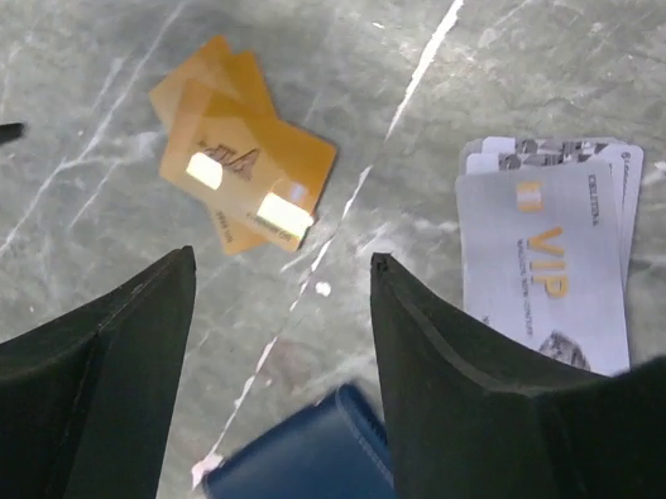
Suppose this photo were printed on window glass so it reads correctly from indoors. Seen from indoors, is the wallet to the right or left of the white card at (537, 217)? left
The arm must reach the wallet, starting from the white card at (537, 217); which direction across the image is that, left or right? left
